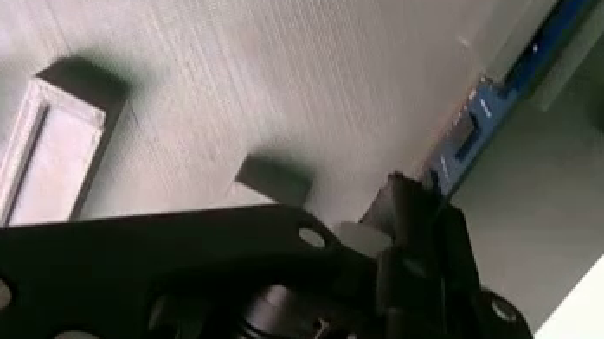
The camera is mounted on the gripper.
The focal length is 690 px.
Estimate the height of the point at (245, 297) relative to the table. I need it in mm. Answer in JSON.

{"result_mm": 63}

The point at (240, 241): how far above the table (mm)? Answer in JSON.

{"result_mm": 60}

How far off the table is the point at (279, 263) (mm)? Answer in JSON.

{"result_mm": 61}

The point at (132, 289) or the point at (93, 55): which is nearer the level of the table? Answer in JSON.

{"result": "point at (93, 55)"}

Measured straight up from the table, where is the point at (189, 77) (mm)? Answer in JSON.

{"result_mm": 0}

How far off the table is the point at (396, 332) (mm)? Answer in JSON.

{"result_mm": 73}

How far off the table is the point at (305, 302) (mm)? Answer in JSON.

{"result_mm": 62}

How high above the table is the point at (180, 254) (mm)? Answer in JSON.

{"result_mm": 69}

